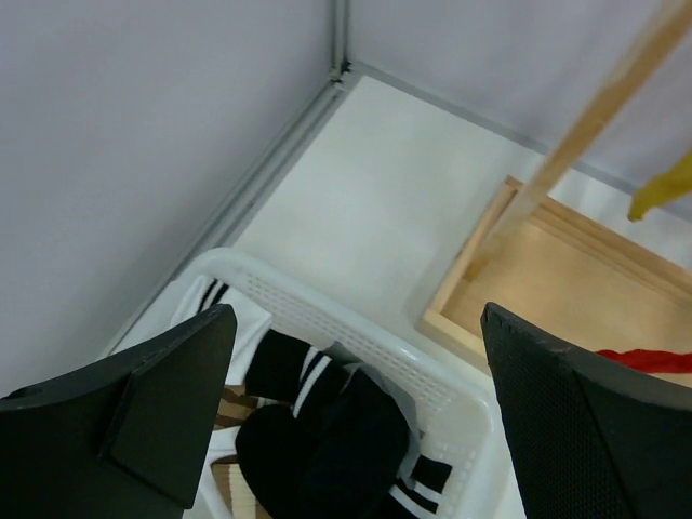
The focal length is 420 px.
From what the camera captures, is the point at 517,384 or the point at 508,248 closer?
the point at 517,384

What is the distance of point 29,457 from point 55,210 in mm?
400

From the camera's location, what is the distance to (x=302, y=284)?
432 mm

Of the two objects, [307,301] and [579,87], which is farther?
[579,87]

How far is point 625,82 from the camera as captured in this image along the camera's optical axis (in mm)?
250

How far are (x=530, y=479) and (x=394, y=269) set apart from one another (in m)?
0.45

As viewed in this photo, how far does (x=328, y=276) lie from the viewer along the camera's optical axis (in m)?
0.55

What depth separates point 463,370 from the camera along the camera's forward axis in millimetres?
506

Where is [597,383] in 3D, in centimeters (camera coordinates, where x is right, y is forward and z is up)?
(4.5, 7.6, -2.2)

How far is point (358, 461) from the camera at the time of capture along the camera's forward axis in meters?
0.42

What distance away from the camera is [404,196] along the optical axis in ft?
1.98

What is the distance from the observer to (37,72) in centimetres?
31.1

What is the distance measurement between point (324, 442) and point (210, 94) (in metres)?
0.41

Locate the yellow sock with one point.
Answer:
[665,187]

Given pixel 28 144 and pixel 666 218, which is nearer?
pixel 28 144

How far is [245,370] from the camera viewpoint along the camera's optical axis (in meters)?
0.45

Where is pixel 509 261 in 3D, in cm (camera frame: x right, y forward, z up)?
(21.1, 56.2, -0.1)

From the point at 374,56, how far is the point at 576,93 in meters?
0.32

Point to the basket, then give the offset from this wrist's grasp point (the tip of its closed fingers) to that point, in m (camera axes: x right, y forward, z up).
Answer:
[357,423], offset (0.005, 0.277, -0.146)
